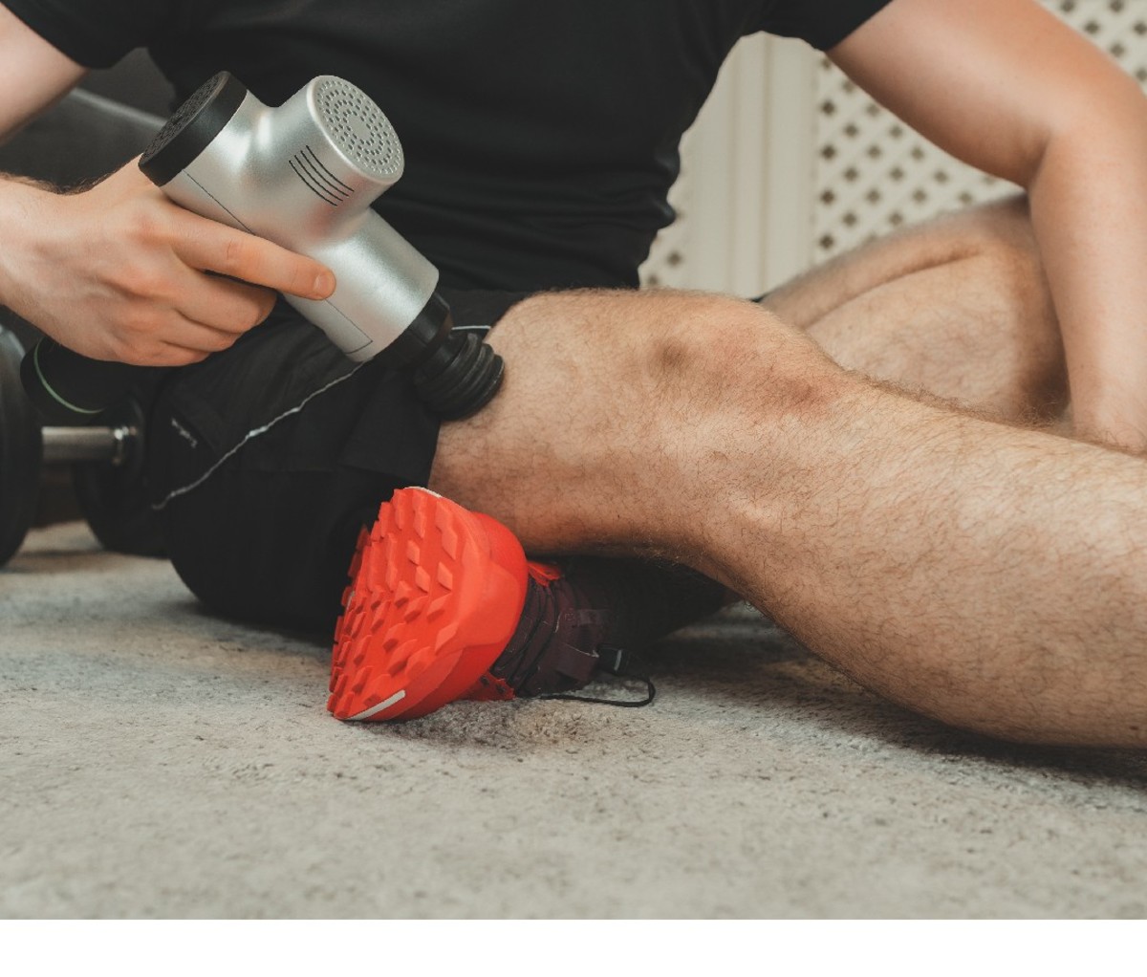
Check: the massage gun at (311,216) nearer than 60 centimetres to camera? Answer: no
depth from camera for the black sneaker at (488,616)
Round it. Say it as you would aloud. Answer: eighty-four centimetres
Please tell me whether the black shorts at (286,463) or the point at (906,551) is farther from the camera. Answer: the black shorts at (286,463)
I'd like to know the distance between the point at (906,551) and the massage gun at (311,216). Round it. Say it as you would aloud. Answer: thirty-four centimetres
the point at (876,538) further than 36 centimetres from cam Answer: yes
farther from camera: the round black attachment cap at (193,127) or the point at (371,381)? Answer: the point at (371,381)
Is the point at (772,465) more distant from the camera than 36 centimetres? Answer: yes
